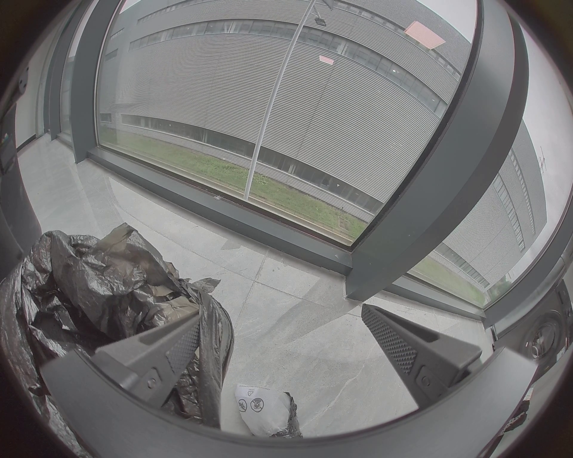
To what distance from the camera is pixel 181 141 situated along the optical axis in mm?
398

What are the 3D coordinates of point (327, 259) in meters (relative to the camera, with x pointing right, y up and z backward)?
(0.120, -0.085, -0.429)

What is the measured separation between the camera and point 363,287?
0.35m

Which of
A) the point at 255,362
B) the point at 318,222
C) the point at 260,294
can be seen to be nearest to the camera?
the point at 255,362

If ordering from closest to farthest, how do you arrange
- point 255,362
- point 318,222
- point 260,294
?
point 255,362 < point 260,294 < point 318,222

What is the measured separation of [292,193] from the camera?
1.432 ft

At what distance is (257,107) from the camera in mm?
317

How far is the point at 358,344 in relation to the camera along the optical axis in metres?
0.31

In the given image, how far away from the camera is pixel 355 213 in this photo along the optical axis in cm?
42.9

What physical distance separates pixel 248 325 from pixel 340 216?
373 millimetres

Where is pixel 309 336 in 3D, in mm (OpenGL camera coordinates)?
(53, -236, -297)

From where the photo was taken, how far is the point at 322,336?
11.96 inches

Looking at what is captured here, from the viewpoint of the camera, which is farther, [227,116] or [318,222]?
[318,222]

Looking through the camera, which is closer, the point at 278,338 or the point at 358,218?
the point at 278,338

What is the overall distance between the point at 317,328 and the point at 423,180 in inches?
16.50

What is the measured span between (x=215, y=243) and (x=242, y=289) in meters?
0.15

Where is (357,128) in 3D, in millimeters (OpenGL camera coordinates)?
(169, 238, -300)

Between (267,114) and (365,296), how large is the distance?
0.54m

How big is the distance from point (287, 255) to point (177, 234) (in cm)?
31.5

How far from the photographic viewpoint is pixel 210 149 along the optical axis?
403mm

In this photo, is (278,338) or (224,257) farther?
(224,257)

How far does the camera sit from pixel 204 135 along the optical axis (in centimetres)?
38.0

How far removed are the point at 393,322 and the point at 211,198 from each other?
1.644 feet
